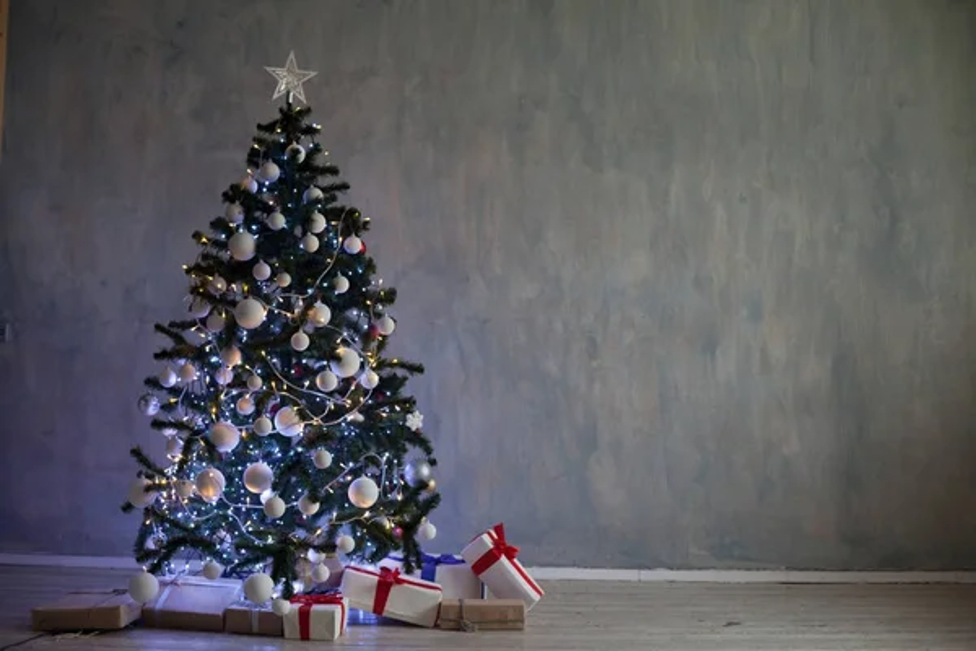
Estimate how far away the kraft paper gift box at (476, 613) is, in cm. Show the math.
Opposite edges: (438, 615), (525, 615)
True span ~ 29.7 cm
Span in the image = 525 - 438 = 87 px
Focal length ~ 890 px
Depth = focal length * true span / span in the image = 890 * 29.7 / 87 = 303.8 cm
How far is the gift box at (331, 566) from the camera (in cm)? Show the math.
Opposite edges: (306, 573), (342, 573)
True span ~ 13.0 cm
Span in the image = 342 - 306 = 36 px
Depth = focal length * true span / span in the image = 890 * 13.0 / 36 = 321.4 cm
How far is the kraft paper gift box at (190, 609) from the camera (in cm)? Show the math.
Opposite edges: (141, 619), (239, 590)
True span ~ 33.5 cm
Span in the image = sqrt((239 - 141)**2 + (619 - 590)**2) = 102 px
Depth = focal length * true span / span in the image = 890 * 33.5 / 102 = 292.3 cm
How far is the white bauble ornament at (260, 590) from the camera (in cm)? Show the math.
Opposite edges: (242, 587), (274, 587)
True span ~ 9.8 cm
Span in the image = 274 - 242 = 32 px
Depth = focal length * true span / span in the image = 890 * 9.8 / 32 = 272.6 cm
